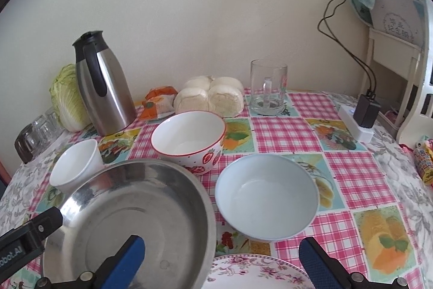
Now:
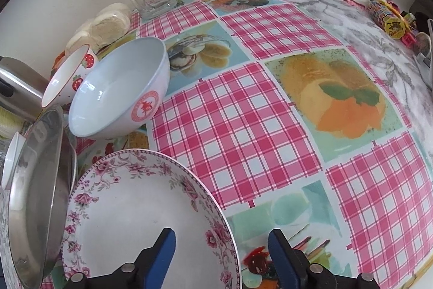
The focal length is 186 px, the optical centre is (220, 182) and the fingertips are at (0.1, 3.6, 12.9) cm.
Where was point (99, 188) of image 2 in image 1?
[221, 273]
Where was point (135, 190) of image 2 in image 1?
[257, 285]
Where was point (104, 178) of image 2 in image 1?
[232, 267]
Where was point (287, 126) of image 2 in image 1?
[358, 264]
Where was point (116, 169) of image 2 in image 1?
[249, 265]
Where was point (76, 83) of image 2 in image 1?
[207, 155]
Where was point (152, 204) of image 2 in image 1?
out of view
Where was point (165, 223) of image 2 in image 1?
out of view
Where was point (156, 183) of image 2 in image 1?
[280, 286]
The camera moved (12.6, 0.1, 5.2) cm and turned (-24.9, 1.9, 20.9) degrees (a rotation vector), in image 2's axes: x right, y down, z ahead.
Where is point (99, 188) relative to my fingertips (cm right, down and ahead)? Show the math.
In image 1: (221, 273)
Lens distortion: too large to triangulate
Depth by eye: about 14.7 cm
Right of the camera: about -11.2 cm
Down from the camera: about 0.6 cm
Offset = (right, down, depth) - fingertips = (-11.2, 0.6, 14.7) - (0.1, 3.6, 12.9) = (-11.3, -3.0, 1.8) cm
If I closed now, would that point be between the fingertips? no
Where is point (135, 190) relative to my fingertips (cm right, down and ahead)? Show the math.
In image 1: (257, 285)
Lens distortion: too large to triangulate
Depth by eye: about 14.5 cm
Right of the camera: about -7.1 cm
Down from the camera: about 0.7 cm
Offset = (right, down, depth) - fingertips = (-7.1, 0.7, 14.5) - (0.1, 3.6, 12.9) = (-7.2, -2.9, 1.6) cm
If I closed now, would that point be between the fingertips? no
